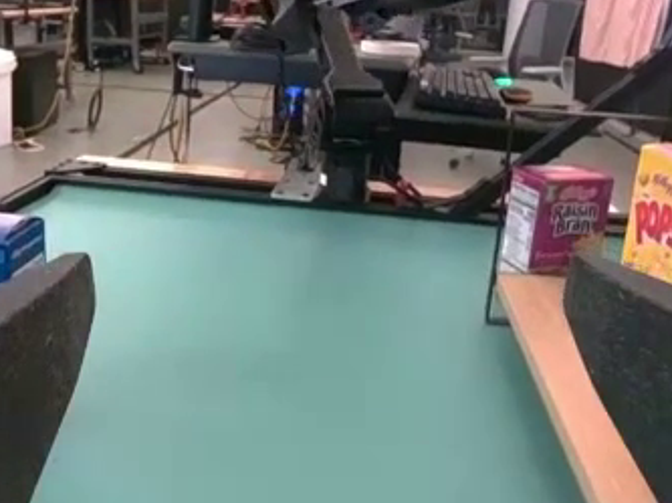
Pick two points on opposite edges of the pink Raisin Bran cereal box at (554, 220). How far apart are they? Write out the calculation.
Real size ≈ 8.8 cm
Edges: (508, 214), (604, 227)
Size in the image = √((604 - 508)² + (227 - 214)²) = 97 px
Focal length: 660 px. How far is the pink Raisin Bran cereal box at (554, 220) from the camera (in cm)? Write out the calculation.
Distance from the camera = focal length × real size / size in the image = 660 × 8.8 / 97 = 59.9 cm
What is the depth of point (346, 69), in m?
0.737
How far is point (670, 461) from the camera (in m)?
0.083
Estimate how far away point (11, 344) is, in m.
0.079
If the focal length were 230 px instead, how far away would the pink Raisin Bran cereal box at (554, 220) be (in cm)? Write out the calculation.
Distance from the camera = focal length × real size / size in the image = 230 × 8.8 / 97 = 20.9 cm
